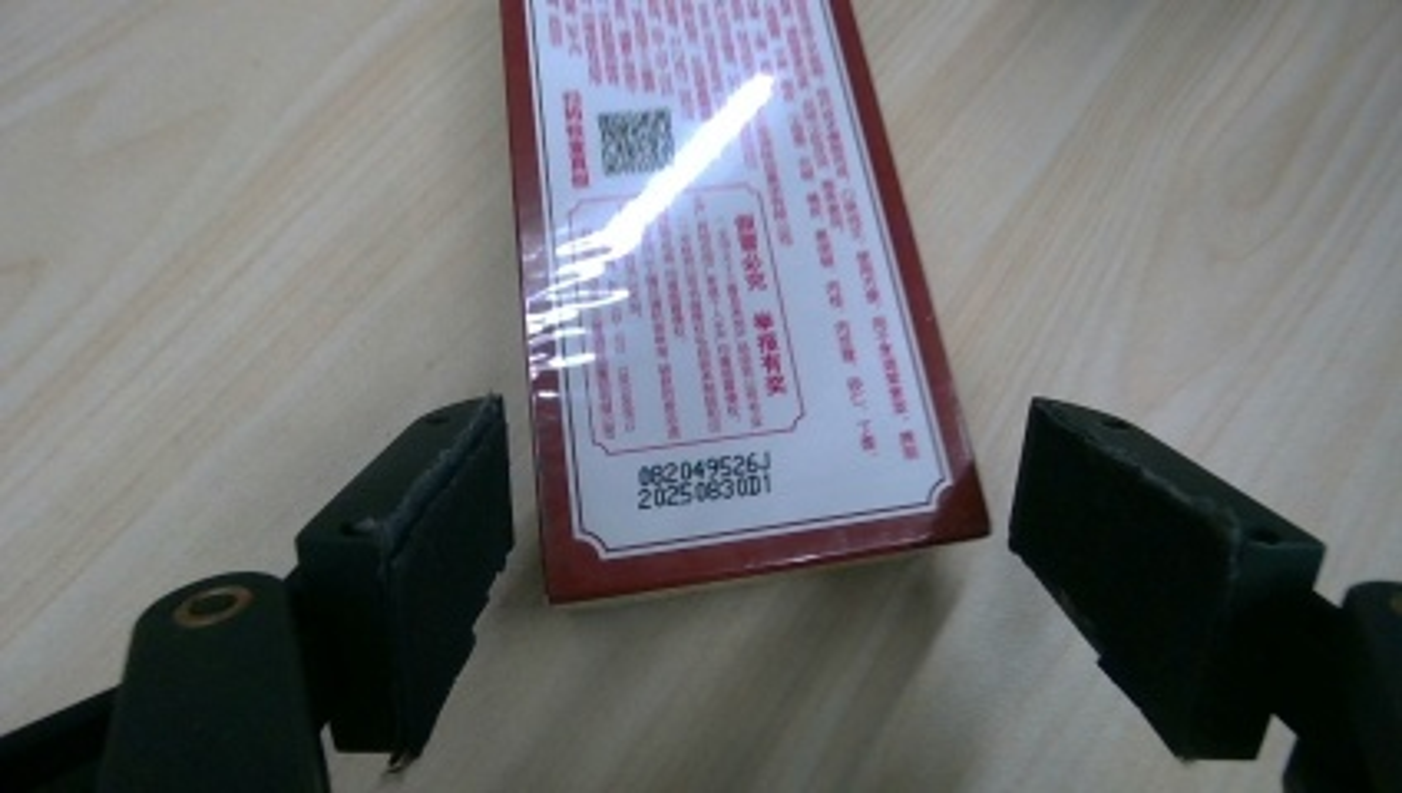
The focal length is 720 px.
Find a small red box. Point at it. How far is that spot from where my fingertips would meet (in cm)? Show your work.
Where the fingertips would meet: at (762, 444), depth ~ 11.4 cm
Small red box: at (752, 441), depth ~ 9.8 cm
Forward = object depth - fingertip depth = 9.8 - 11.4 = -1.6 cm
Right of the fingertips ~ -0.3 cm
Down from the fingertips ~ -0.1 cm
Total distance = sqrt(forward**2 + right**2 + down**2) = sqrt((-1.6)**2 + (-0.3)**2 + (-0.1)**2) = 1.6 cm
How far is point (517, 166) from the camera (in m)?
0.109
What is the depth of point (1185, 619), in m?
0.067
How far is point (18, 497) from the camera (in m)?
0.114
